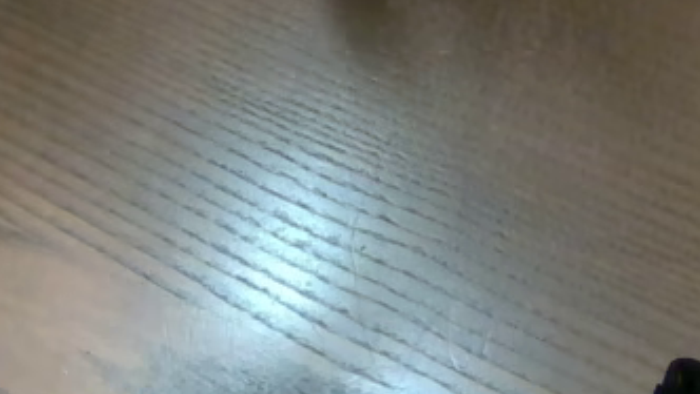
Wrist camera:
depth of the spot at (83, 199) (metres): 0.226
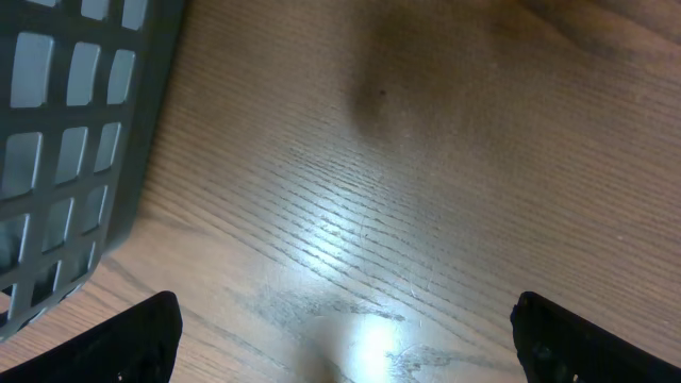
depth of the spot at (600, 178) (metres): 0.186
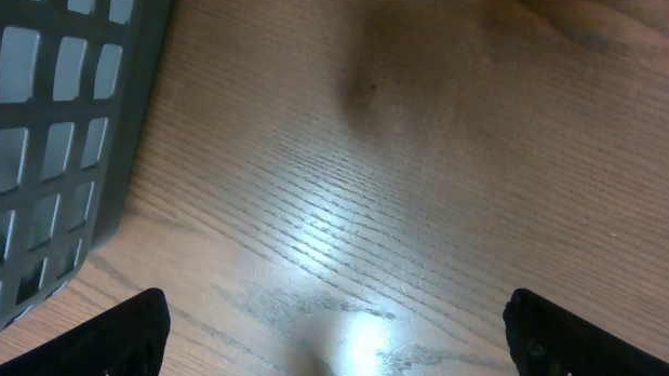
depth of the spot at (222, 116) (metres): 0.215
